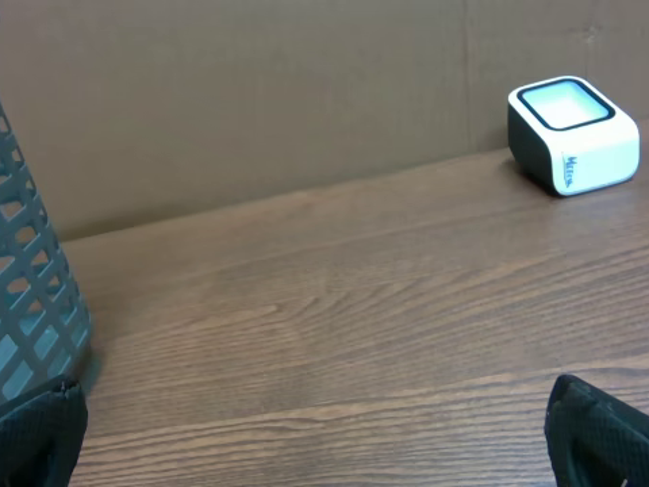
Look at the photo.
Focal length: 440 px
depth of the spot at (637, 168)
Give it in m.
Its depth is about 0.477 m.
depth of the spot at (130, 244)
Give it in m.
Its depth is about 0.587 m.
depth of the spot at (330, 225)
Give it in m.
Its depth is about 0.513 m.
